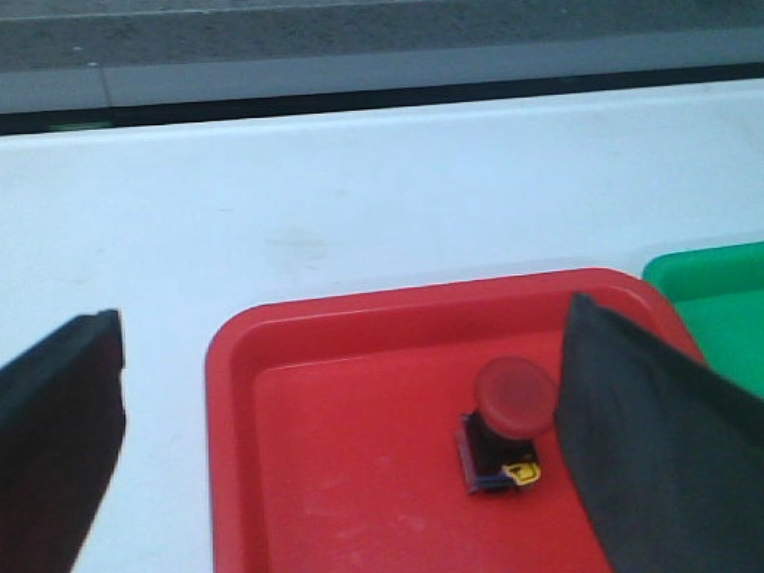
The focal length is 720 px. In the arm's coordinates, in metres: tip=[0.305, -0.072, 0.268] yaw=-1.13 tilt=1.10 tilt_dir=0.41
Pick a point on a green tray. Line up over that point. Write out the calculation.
Green tray: at (739, 295)
Spot straight below the gripper: below the picture
Error right in the picture ≈ 0.276 m
Error up in the picture ≈ 0.208 m
Picture right, in the arm's axes = (cos(yaw), sin(yaw)) = (cos(-1.13), sin(-1.13)) = (0.427, -0.904)
Picture up, in the arm's axes = (-sin(yaw), cos(yaw)) = (0.904, 0.427)
Move = error right × picture right + error up × picture up = 0.276 × (0.427, -0.904) + 0.208 × (0.904, 0.427) = (0.306, -0.161) m
Target = tip + move = (0.305, -0.072) + (0.306, -0.161) = (0.611, -0.233) m
Length of the move = √(0.306² + (-0.161)²) = 0.346 m
Lined up already (within 0.02 m)? 0.346 ≥ 0.02, so no
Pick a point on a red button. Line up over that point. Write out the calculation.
Red button: at (516, 394)
Spot straight below the gripper: below the picture
Error right in the picture ≈ 0.097 m
Error up in the picture ≈ 0.095 m
Picture right, in the arm's axes = (cos(yaw), sin(yaw)) = (cos(-1.13), sin(-1.13)) = (0.427, -0.904)
Picture up, in the arm's axes = (-sin(yaw), cos(yaw)) = (0.904, 0.427)
Move = error right × picture right + error up × picture up = 0.097 × (0.427, -0.904) + 0.095 × (0.904, 0.427) = (0.127, -0.047) m
Target = tip + move = (0.305, -0.072) + (0.127, -0.047) = (0.432, -0.119) m
Length of the move = √(0.127² + (-0.047)²) = 0.135 m
Lined up already (within 0.02 m)? 0.135 ≥ 0.02, so no
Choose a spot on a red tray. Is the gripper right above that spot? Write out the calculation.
Red tray: at (337, 397)
Spot straight below the gripper: below the picture
Error right in the picture ≈ 0.026 m
Error up in the picture ≈ 0.128 m
Picture right, in the arm's axes = (cos(yaw), sin(yaw)) = (cos(-1.13), sin(-1.13)) = (0.427, -0.904)
Picture up, in the arm's axes = (-sin(yaw), cos(yaw)) = (0.904, 0.427)
Move = error right × picture right + error up × picture up = 0.026 × (0.427, -0.904) + 0.128 × (0.904, 0.427) = (0.127, 0.031) m
Target = tip + move = (0.305, -0.072) + (0.127, 0.031) = (0.432, -0.041) m
Length of the move = √(0.127² + 0.031²) = 0.131 m
Lined up (within 0.02 m)? 0.131 ≥ 0.02, so no
